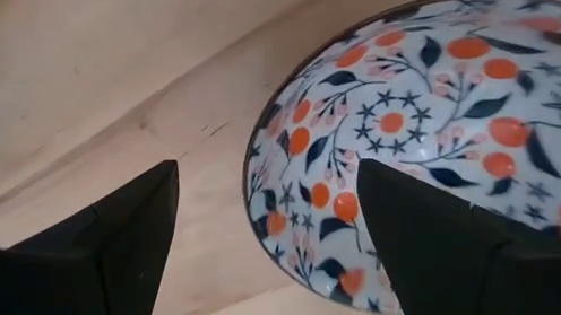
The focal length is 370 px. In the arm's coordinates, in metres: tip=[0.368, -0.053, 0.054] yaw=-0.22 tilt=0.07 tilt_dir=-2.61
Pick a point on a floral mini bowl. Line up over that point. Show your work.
Floral mini bowl: at (416, 123)
Where the gripper would land: (270, 153)
Error right in the picture ≈ 0.064 m
Error up in the picture ≈ -0.004 m
Picture right, in the arm's axes = (cos(yaw), sin(yaw)) = (cos(-0.22), sin(-0.22)) = (0.976, -0.218)
Picture up, in the arm's axes = (-sin(yaw), cos(yaw)) = (0.218, 0.976)
Move = error right × picture right + error up × picture up = 0.064 × (0.976, -0.218) + (-0.004) × (0.218, 0.976) = (0.062, -0.018) m
Target = tip + move = (0.368, -0.053) + (0.062, -0.018) = (0.430, -0.071) m
Distance to move = √(0.062² + (-0.018)²) = 0.065 m
Lined up to begin with (within 0.02 m)? 0.065 ≥ 0.02, so no
